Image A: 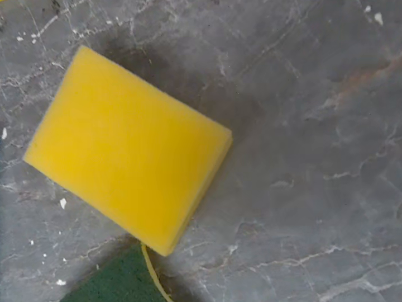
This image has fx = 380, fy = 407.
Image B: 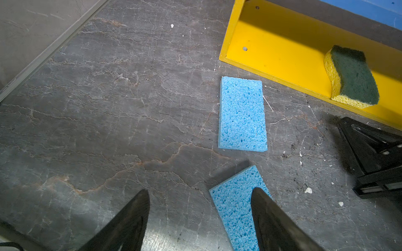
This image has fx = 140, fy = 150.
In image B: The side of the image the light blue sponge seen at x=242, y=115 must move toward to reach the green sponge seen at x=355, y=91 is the right.
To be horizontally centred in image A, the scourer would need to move right.
